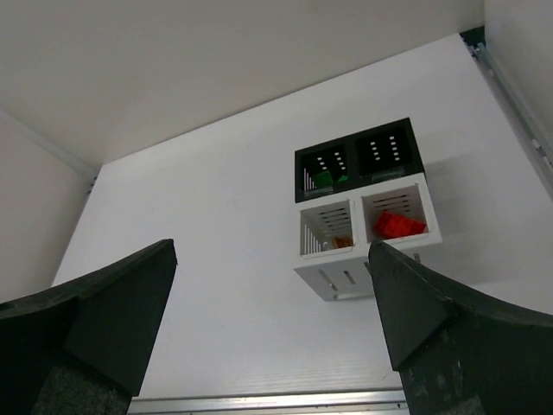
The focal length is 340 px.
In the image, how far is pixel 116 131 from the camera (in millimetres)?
1012

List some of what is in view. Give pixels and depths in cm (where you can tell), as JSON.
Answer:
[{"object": "green lego", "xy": [321, 181]}, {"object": "orange-brown lego", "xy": [341, 243]}, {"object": "red lego", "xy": [398, 225], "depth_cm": 45.7}]

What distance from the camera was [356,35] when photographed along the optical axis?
769 mm

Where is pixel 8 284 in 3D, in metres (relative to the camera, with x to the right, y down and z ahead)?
(-0.693, 0.198, 0.842)

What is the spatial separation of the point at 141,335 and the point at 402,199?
0.409 m

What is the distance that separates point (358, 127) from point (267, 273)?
1.180ft

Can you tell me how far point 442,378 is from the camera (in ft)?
0.268

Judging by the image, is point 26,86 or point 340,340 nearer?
point 340,340

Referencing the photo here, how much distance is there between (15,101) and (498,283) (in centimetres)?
119.0

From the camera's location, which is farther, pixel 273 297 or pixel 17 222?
pixel 17 222

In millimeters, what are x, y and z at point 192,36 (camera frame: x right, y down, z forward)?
(-211, -386, 772)

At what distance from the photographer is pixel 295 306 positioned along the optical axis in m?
0.563

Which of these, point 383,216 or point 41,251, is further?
point 41,251

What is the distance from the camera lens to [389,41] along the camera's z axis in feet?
2.563

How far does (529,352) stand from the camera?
0.173 ft

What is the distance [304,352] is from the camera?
0.516m

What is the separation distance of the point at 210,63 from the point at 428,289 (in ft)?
2.803

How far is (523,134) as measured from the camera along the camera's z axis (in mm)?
561
